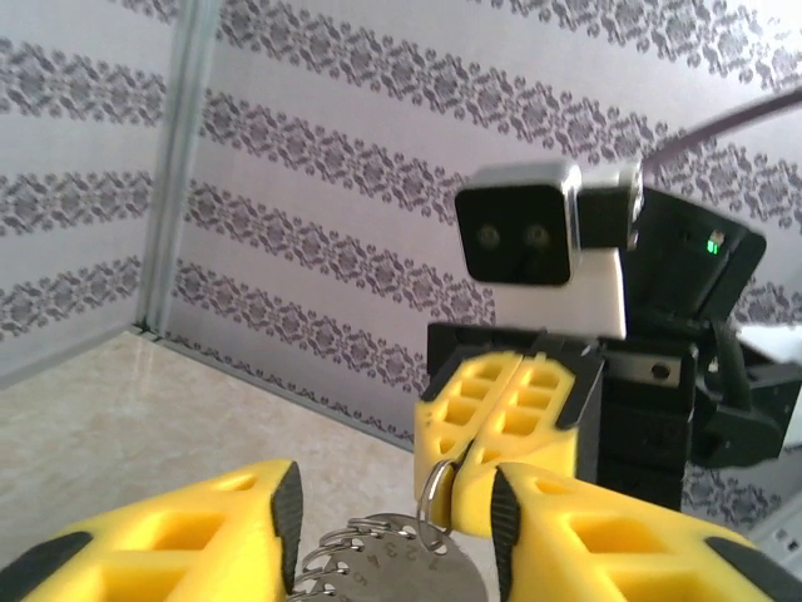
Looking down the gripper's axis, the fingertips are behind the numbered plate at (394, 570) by 0.009m.
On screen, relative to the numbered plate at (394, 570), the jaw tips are higher.
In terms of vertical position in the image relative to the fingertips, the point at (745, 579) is further down.
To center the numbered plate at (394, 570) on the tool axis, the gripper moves 0.001m left and 0.037m down.
